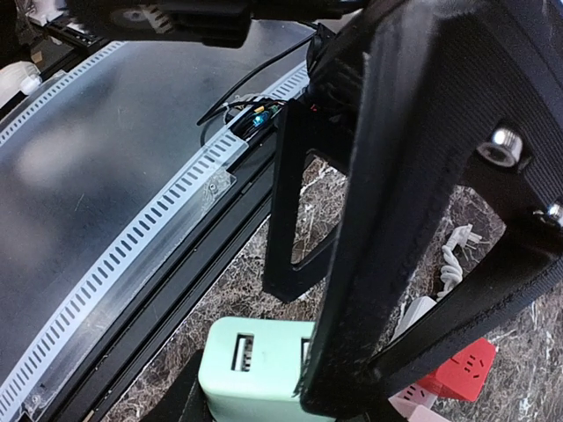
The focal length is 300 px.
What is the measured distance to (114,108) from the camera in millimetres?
418

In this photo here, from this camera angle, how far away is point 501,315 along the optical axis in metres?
0.05

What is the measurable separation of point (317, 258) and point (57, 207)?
0.38 metres

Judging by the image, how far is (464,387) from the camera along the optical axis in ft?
0.66

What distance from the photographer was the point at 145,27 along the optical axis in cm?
7.1

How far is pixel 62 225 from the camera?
0.33 m

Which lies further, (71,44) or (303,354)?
(71,44)

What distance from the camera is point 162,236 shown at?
13.18 inches

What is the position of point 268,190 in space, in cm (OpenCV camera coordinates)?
(-0.5, -2.7, 37.3)

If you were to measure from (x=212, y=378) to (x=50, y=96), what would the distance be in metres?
0.60

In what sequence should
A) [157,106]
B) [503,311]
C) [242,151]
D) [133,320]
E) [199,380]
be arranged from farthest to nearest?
1. [157,106]
2. [242,151]
3. [133,320]
4. [199,380]
5. [503,311]

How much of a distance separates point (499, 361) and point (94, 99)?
2.399 ft

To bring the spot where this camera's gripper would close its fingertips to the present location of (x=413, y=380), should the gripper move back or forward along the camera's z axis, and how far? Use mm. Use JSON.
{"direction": "back", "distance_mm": 37}

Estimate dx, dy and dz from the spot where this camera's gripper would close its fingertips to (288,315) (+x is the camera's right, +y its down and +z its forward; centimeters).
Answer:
(1.7, 5.8, 21.6)

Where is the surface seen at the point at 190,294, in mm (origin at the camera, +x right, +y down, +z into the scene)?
(-91, 91, 315)

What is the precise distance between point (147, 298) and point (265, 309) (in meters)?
0.13

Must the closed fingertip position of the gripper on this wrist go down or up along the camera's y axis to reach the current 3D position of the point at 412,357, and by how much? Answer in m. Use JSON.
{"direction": "up", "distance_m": 0.021}

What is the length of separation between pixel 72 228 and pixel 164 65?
1.046 feet

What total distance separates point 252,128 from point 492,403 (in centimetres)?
50.5

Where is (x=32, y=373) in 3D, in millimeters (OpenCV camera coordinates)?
(-288, 193, 244)

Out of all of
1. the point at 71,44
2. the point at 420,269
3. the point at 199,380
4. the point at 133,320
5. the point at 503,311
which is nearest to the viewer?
the point at 503,311

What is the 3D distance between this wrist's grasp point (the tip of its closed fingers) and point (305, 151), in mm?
78

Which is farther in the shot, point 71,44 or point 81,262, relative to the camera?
point 71,44

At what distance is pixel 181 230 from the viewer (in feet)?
1.11

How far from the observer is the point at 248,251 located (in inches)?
13.28

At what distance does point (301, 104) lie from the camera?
11.0cm

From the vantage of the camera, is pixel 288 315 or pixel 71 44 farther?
pixel 71 44
